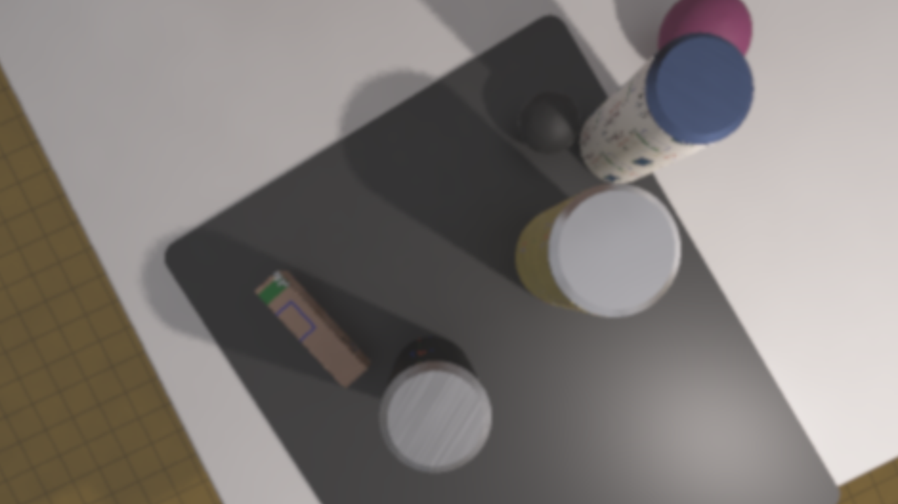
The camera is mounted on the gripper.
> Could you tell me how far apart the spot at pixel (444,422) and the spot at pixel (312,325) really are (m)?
0.135 meters
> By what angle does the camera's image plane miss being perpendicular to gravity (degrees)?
3 deg
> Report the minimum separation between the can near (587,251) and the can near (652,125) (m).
0.025 meters
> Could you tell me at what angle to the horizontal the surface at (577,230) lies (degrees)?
0 deg
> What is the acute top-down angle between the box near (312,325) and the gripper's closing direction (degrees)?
47 deg
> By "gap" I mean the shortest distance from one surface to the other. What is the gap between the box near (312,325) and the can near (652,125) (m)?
0.195 meters
